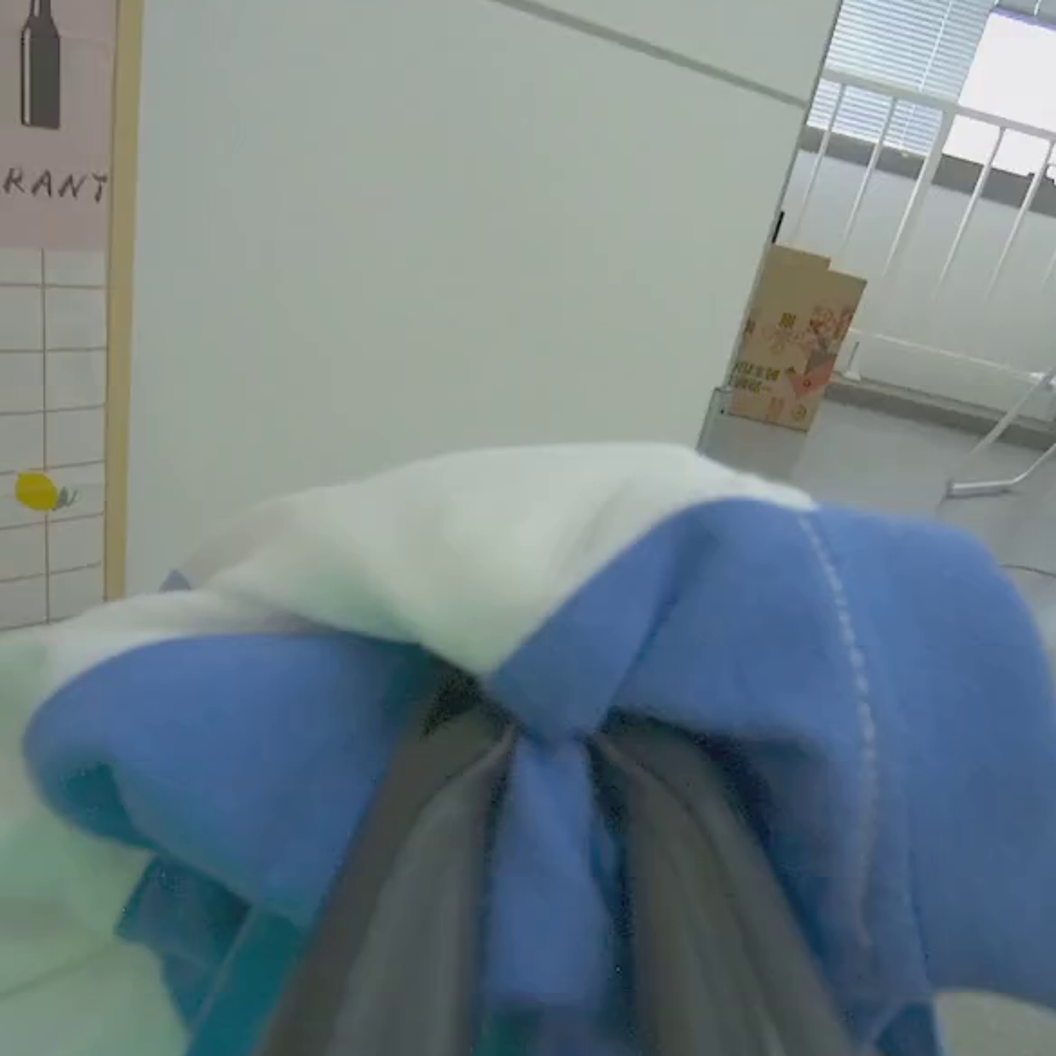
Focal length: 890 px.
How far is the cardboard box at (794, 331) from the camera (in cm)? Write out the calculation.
Actual size ≈ 54.9 cm
Edge pixels: (765, 421), (819, 257)
Size in pixels = √((819 − 765)² + (421 − 257)²) = 173 px
Depth = focal length × actual size ÷ size in pixels = 890 × 54.9 ÷ 173 = 282.4 cm
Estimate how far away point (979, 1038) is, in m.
0.52
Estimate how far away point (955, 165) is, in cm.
330.9
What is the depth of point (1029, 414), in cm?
334.1
